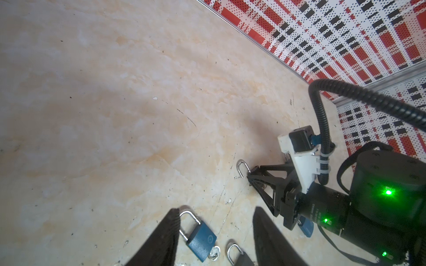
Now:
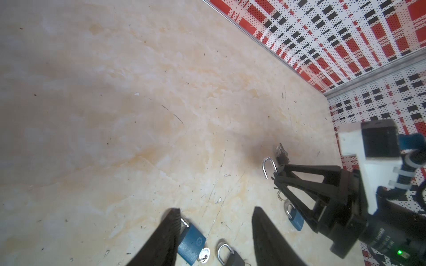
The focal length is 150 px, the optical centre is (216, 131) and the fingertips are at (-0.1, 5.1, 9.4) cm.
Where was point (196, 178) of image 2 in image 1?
[208, 178]
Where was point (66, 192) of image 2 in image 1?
[93, 184]
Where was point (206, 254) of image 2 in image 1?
[216, 252]
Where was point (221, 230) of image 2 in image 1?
[231, 230]
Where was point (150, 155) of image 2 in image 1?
[166, 155]
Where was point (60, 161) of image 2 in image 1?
[89, 156]
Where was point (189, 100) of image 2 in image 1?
[201, 104]
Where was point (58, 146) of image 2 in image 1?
[88, 143]
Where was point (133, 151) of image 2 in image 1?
[151, 150]
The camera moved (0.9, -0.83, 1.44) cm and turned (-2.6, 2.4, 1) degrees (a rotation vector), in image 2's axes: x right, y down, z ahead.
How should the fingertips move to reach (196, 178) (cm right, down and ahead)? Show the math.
Same point in image 1: (208, 178)
Lens distortion: small
Corrected for the turn = (208, 178) rotated by (2.6, -2.4, -1) degrees = (203, 171)
Parallax in x = 203 - 196 = 7 px, too small to triangulate
Depth by eye ~ 26.1 cm
Right of the camera ~ -3.3 cm
Down from the camera ~ 7.6 cm
Offset = (right, down, depth) - fingertips = (-3.3, 7.6, 26.1) - (-0.1, 5.1, 9.4) = (-3.2, 2.5, 16.7) cm
Between the fingers? no
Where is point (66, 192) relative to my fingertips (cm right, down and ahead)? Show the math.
Same point in image 1: (93, 184)
Lens distortion: small
Corrected for the turn = (93, 184) rotated by (2.6, -2.4, -1) degrees = (85, 180)
Parallax in x = 85 - 66 = 19 px
Pixels from centre = 85 - 216 = -131 px
Depth = (focal length * move right - pixels from centre * move ahead) / parallax = (150 * 0.9 - (-131) * 1.44) / 19 = (135 - (-188.64)) / 19 = 323.64 / 19 = 17.0 cm
Right of the camera ~ -17.0 cm
Down from the camera ~ 6.5 cm
Offset = (right, down, depth) - fingertips = (-17.0, 6.5, 17.0) - (-0.1, 5.1, 9.4) = (-16.9, 1.4, 7.6) cm
Between the fingers? no
